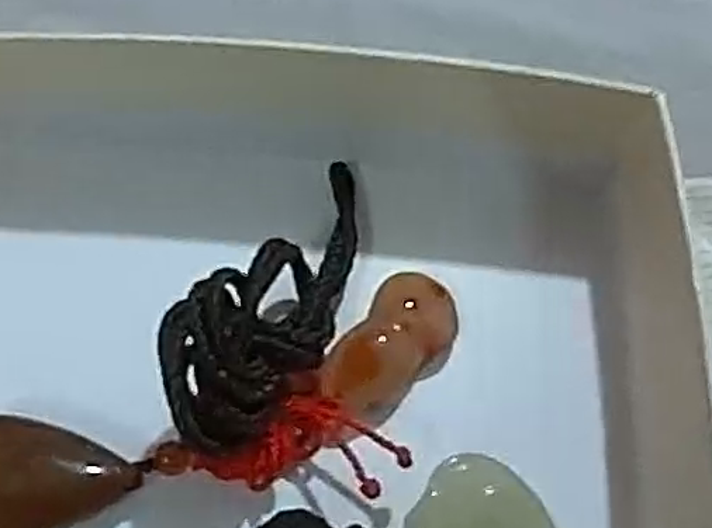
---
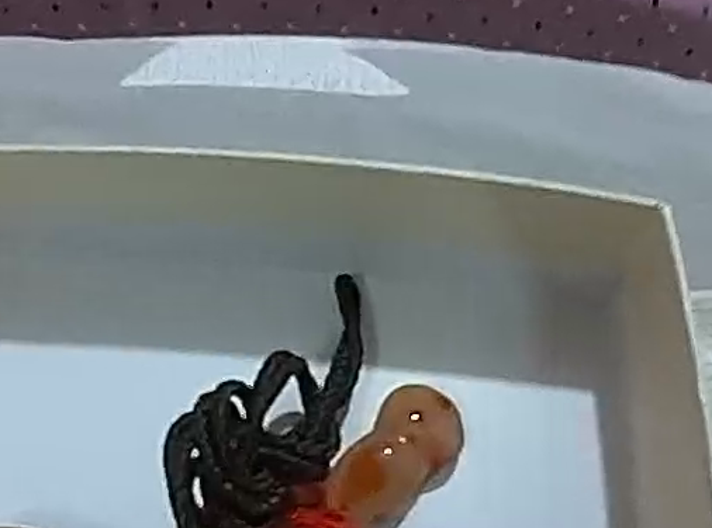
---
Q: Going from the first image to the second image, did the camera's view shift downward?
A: no
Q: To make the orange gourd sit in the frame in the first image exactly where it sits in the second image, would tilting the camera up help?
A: yes
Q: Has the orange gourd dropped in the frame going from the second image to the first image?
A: no
